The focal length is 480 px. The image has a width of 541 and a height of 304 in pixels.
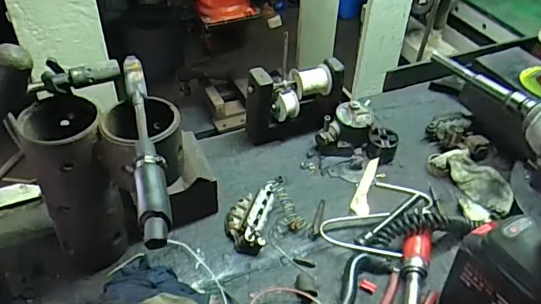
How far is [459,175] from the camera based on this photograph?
0.819m

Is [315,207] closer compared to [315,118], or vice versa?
[315,207]

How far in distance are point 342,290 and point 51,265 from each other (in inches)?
15.74

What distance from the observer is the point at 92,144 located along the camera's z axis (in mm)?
540

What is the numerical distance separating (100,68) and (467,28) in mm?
1321

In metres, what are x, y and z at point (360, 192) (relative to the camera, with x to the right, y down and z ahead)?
(0.148, 0.066, 0.789)

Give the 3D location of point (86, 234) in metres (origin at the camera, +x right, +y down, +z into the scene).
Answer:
(-0.239, 0.107, 0.622)

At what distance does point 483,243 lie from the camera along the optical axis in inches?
20.97

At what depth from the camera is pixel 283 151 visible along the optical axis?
86.3 cm

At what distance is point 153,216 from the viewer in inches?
16.87

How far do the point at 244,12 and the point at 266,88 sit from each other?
29.5 centimetres

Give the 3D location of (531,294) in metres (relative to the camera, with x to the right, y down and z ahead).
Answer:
(0.265, 0.145, 0.488)

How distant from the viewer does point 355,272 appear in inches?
25.77

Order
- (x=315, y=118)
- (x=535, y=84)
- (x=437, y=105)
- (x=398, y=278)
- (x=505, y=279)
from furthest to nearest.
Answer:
(x=437, y=105), (x=315, y=118), (x=535, y=84), (x=398, y=278), (x=505, y=279)

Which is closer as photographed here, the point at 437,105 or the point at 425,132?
the point at 425,132

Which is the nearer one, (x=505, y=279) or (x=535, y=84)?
(x=505, y=279)

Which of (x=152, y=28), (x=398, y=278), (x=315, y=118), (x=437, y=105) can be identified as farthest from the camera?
(x=152, y=28)

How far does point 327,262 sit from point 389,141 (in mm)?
264

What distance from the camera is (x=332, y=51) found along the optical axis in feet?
4.668

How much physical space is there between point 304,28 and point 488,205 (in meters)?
0.780

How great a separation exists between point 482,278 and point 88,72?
0.517 meters

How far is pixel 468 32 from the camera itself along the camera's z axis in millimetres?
1528

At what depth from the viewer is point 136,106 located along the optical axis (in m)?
0.538
